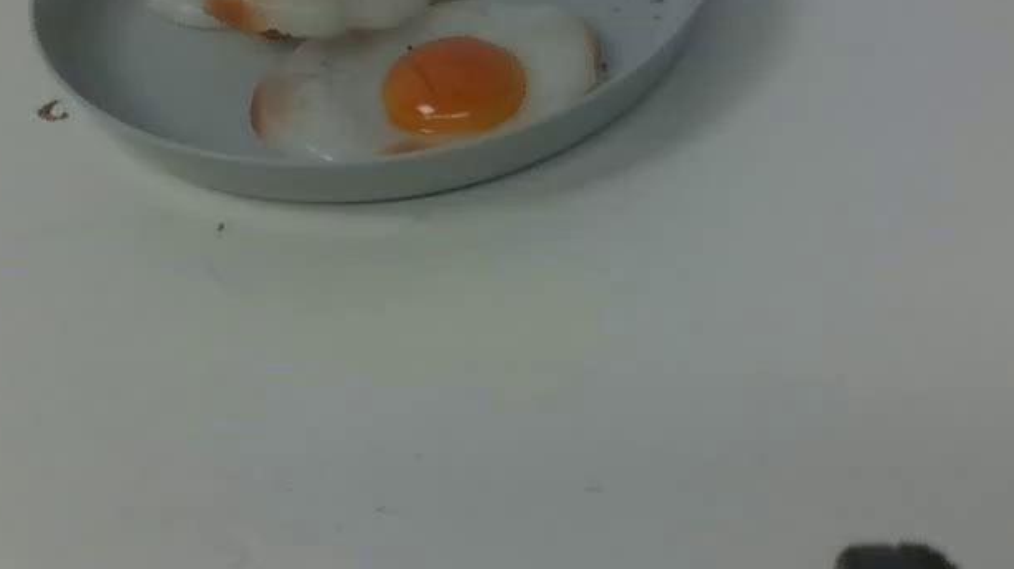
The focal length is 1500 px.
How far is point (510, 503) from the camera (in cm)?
29.9
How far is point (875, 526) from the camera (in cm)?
28.6
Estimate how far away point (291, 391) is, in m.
0.33
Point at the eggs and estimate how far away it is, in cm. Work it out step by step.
Location: (425, 85)
Opposite edges: (253, 126), (590, 35)
Size in pixels = sqrt((590 - 253)^2 + (126 - 35)^2) = 349 px
Physical size: about 9.1 cm
Distance from the camera = focal length * physical size / size in pixels = 1500 * 9.1 / 349 = 39.1 cm
